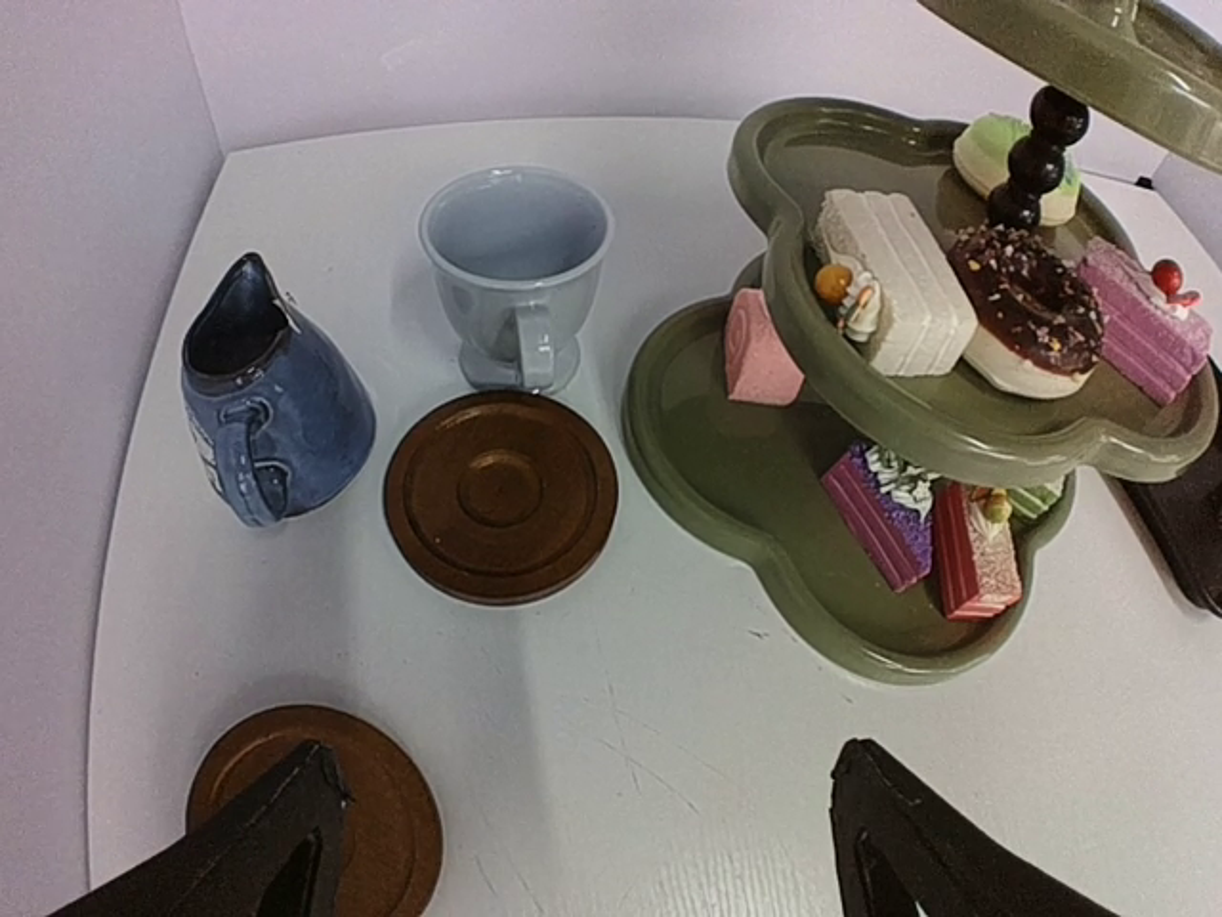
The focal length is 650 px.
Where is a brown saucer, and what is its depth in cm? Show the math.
Position in the image: (503, 488)
Endpoints: (384, 498), (617, 498)
Size in pixels = 617 - 384 = 233 px
True size ≈ 10.9 cm
Depth = focal length × true size / size in pixels = 650 × 10.9 / 233 = 30.4 cm
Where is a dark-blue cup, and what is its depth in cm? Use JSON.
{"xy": [277, 402], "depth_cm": 24.8}
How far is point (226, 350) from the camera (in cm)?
26.0
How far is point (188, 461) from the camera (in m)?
0.303
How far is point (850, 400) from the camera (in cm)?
18.2
